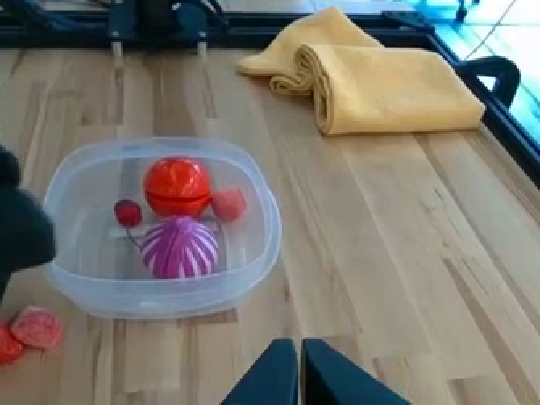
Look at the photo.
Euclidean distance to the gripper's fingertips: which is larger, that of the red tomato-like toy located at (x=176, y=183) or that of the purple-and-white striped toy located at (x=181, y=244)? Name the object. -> The red tomato-like toy.
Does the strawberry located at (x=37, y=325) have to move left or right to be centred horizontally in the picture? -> Right.
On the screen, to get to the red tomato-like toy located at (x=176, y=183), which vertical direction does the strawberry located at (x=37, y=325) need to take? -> Up.
